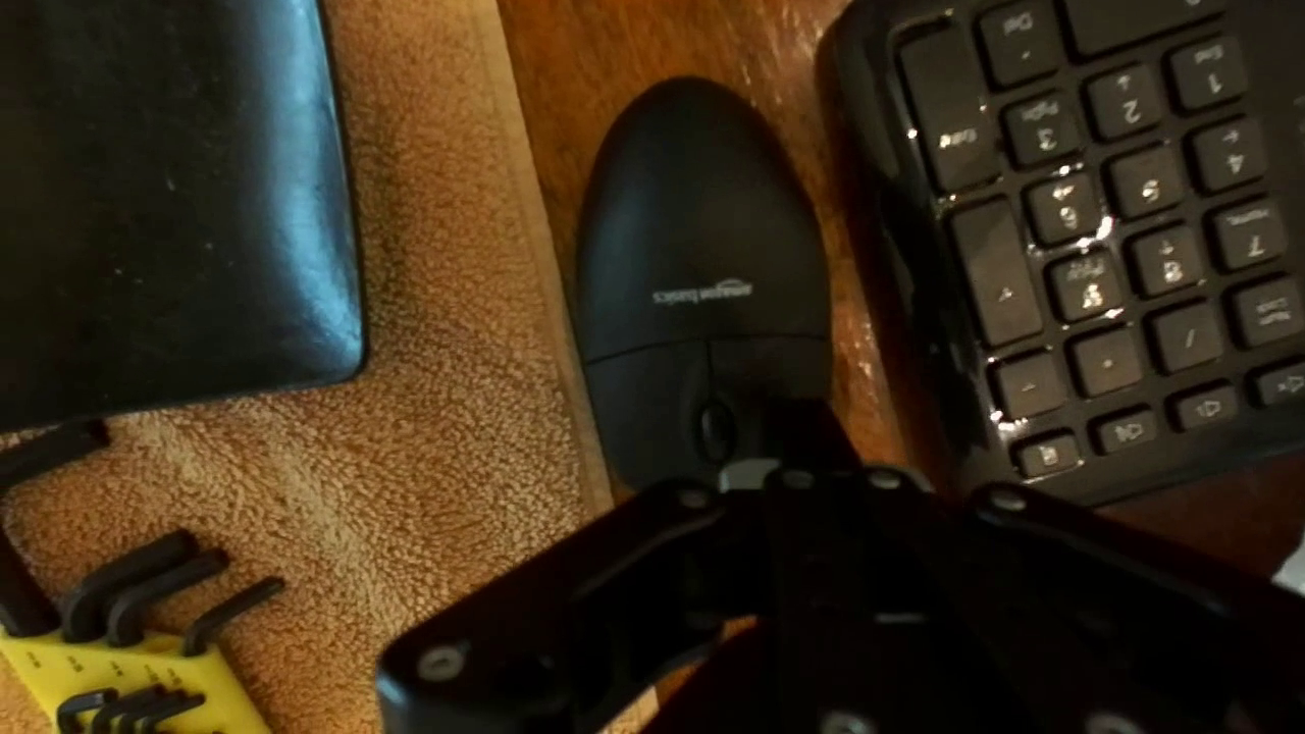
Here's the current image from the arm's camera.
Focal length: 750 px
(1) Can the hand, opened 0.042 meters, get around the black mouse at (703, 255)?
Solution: No
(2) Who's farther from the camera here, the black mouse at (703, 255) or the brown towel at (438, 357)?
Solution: The more distant is the brown towel.
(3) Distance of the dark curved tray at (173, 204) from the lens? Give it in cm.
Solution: I'd estimate 18.0 centimeters.
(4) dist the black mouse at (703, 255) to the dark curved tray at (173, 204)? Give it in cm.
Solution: I get 12.8 centimeters.
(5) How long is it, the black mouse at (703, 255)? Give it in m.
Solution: 0.093 meters or so.
